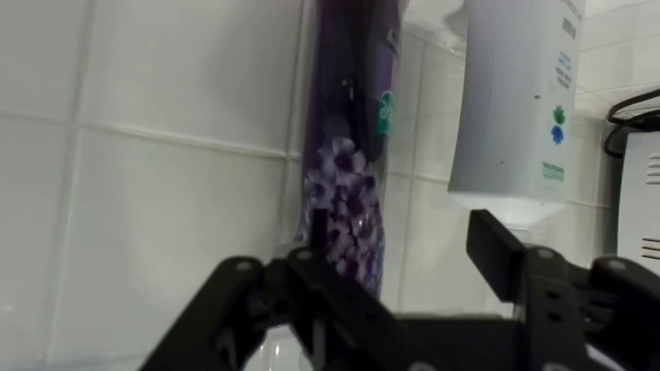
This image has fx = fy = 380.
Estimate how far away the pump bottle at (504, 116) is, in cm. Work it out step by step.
Physical size: about 6.2 cm
Endpoints: (461, 113), (572, 121)
Size in the image = sqrt((572 - 461)^2 + (121 - 113)^2) = 111 px
Distance = focal length * physical size / size in the image = 380 * 6.2 / 111 = 21.2 cm
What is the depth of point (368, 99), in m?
0.176
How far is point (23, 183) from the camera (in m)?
0.166
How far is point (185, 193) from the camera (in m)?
0.203
